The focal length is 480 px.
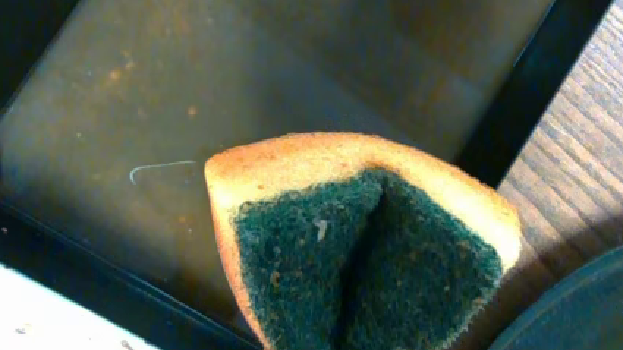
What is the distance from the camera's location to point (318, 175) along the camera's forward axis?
0.237 ft

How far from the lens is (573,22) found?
209 mm

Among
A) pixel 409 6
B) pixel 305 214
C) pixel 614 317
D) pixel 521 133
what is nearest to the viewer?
pixel 305 214

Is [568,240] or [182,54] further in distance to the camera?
[568,240]

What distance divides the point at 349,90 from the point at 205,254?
0.097 m

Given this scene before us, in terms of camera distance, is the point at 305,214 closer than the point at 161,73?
Yes

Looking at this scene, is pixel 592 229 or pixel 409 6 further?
pixel 592 229

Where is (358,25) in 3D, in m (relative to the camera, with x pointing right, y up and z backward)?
(0.021, 0.068, -0.217)

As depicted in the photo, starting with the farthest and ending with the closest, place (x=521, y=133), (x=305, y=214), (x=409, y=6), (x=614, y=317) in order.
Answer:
1. (x=614, y=317)
2. (x=409, y=6)
3. (x=521, y=133)
4. (x=305, y=214)

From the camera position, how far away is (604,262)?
23.2 cm

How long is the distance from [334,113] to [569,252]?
14.4cm

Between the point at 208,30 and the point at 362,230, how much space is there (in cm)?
15.9

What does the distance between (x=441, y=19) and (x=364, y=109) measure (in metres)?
0.057

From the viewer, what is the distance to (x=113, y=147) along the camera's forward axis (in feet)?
0.661

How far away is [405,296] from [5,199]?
0.185m

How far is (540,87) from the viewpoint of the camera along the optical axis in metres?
0.203

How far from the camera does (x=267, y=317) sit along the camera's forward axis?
0.224 ft

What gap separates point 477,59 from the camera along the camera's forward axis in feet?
0.746

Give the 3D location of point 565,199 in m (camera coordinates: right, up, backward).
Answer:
(0.131, -0.013, -0.241)

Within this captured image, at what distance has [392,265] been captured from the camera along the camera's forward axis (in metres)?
0.073

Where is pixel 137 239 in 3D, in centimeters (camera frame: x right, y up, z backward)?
(-7.4, -2.8, -20.4)

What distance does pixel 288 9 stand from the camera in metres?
0.212
